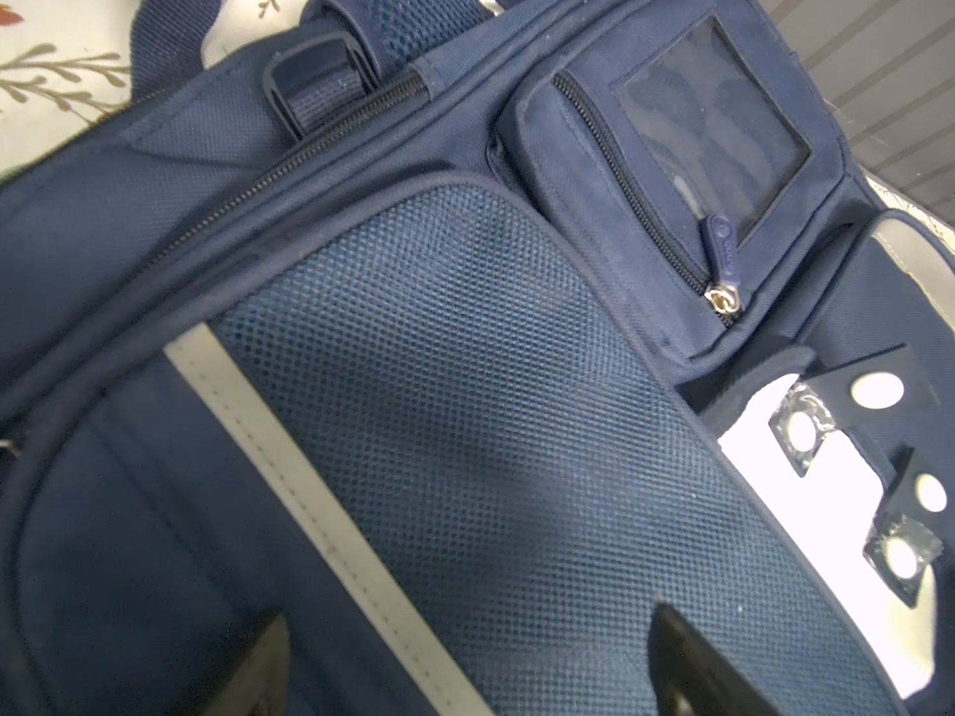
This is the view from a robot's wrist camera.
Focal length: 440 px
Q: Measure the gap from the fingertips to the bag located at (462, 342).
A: About 0.062 metres straight-line.
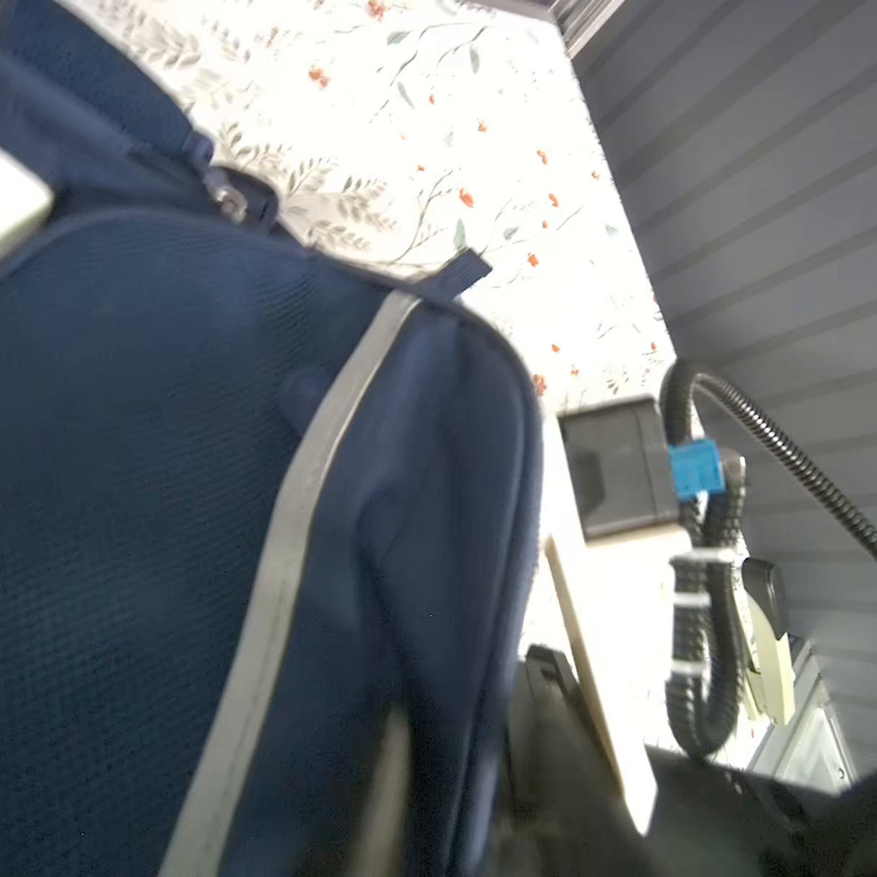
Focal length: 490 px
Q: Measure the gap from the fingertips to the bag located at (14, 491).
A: About 0.115 metres straight-line.
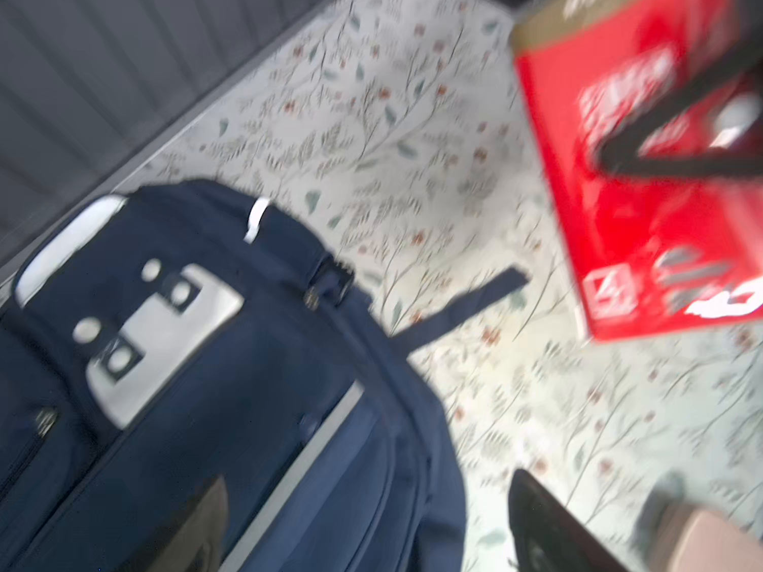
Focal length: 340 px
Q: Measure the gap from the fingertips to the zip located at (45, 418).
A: About 0.260 metres straight-line.
